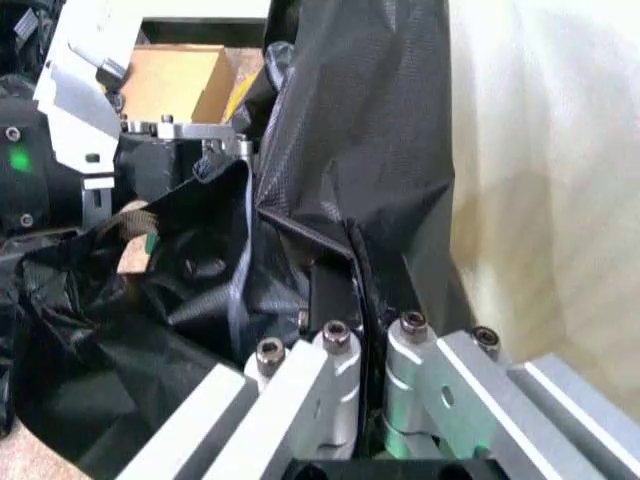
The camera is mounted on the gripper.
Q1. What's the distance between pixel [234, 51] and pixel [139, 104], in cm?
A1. 19.6 cm.

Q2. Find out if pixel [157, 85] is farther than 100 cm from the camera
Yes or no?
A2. No.

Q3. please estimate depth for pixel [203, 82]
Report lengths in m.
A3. 0.571 m.

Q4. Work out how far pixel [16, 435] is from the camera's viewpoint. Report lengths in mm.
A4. 539 mm.

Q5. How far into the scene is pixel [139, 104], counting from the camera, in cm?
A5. 59.9 cm.

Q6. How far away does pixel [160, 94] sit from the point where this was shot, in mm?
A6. 590 mm.

